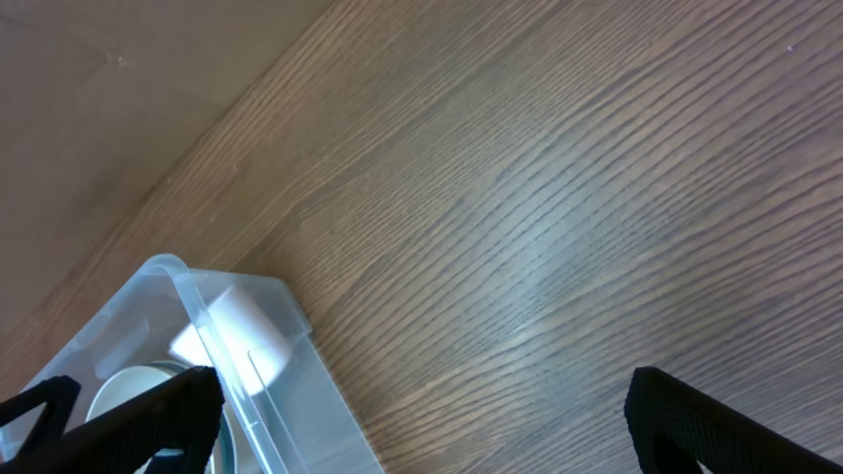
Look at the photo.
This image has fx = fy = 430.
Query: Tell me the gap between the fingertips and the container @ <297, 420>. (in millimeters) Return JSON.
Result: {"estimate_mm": 346}
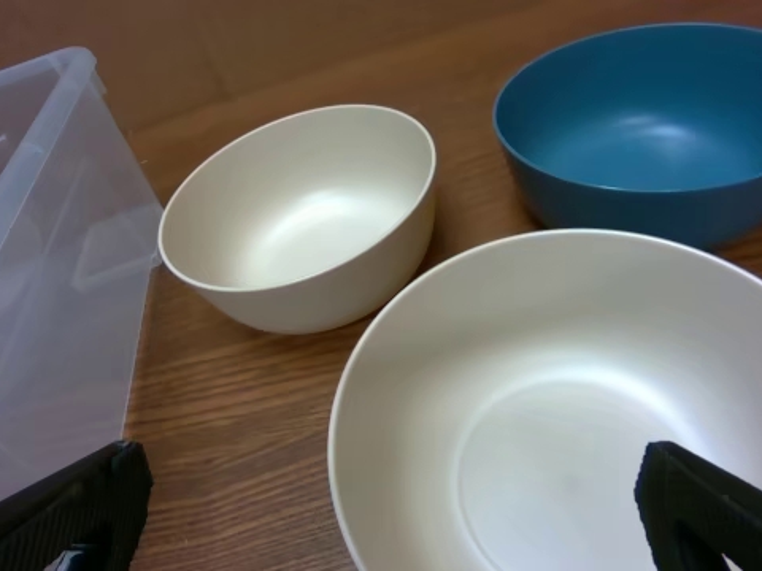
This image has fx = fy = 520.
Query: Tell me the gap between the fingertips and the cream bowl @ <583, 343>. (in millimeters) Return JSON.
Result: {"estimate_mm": 176}
